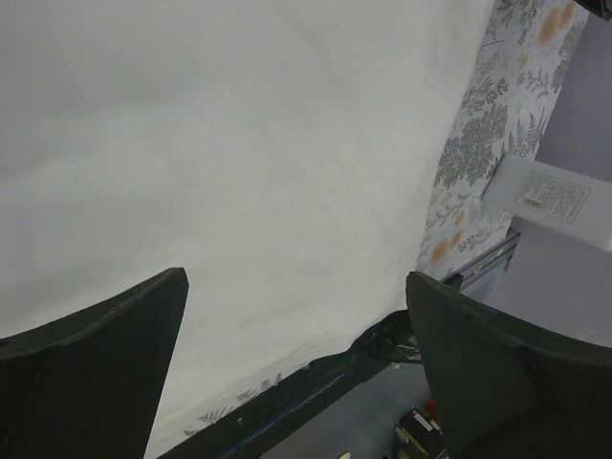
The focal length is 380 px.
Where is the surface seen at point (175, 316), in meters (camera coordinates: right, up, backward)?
(-0.046, -0.031, -0.139)

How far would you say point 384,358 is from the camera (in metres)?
0.547

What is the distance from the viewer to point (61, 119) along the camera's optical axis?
0.182m

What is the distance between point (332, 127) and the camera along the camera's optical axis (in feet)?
0.968

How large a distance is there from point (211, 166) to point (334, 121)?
0.107 m

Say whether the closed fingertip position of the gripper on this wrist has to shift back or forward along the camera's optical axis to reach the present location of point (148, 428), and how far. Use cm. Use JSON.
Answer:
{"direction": "back", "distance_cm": 3.4}

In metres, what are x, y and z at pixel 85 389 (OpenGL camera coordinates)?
(-0.046, -0.034, -0.080)

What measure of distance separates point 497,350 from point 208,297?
242mm

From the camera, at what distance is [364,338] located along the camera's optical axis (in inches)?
19.87

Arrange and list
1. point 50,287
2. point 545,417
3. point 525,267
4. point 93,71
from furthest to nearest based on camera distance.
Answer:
1. point 525,267
2. point 50,287
3. point 93,71
4. point 545,417

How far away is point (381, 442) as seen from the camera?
2.530ft

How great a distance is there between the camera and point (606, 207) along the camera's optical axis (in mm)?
431

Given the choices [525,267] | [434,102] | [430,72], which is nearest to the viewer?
[430,72]

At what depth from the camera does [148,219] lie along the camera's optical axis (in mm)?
234

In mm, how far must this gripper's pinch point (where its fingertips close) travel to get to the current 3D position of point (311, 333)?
280

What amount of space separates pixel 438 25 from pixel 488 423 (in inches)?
13.05

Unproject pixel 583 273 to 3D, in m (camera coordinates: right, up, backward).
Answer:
(0.498, -0.071, -0.646)

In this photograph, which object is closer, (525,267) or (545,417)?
(545,417)

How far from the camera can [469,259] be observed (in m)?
0.621

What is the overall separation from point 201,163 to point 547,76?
1.648 ft

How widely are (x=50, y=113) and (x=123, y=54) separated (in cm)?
4.6

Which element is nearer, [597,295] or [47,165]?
[47,165]

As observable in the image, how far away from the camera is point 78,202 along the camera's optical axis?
0.204 m

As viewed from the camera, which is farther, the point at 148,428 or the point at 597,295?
the point at 597,295

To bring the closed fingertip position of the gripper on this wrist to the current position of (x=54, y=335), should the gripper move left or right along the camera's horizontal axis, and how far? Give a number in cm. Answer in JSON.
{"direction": "left", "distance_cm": 5.2}

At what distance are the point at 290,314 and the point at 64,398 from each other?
0.305 metres

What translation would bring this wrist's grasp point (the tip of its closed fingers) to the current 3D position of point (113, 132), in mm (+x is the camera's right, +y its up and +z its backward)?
(-98, 72, -50)
